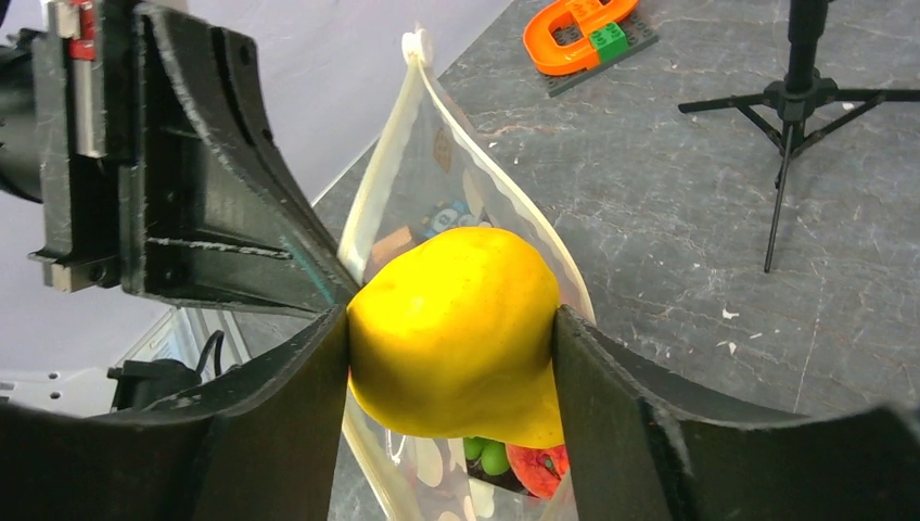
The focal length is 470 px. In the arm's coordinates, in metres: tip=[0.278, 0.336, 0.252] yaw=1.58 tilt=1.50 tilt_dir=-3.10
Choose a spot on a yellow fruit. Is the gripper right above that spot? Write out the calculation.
Yellow fruit: at (451, 314)
Where the gripper would land: (452, 314)
Gap right in the picture ~ 0.009 m
Gap up in the picture ~ -0.011 m
Picture right, in the arm's axes = (cos(yaw), sin(yaw)) = (cos(1.58), sin(1.58)) = (-0.009, 1.000)
Picture up, in the arm's axes = (-sin(yaw), cos(yaw)) = (-1.000, -0.009)
Move = gap right * picture right + gap up * picture up = 0.009 * (-0.009, 1.000) + (-0.011) * (-1.000, -0.009) = (0.011, 0.009) m
Goal = tip + move = (0.278, 0.336) + (0.011, 0.009) = (0.289, 0.345) m
Length of the move = sqrt(0.011**2 + 0.009**2) = 0.014 m
Lined up (within 0.02 m)? 0.014 < 0.02, so yes
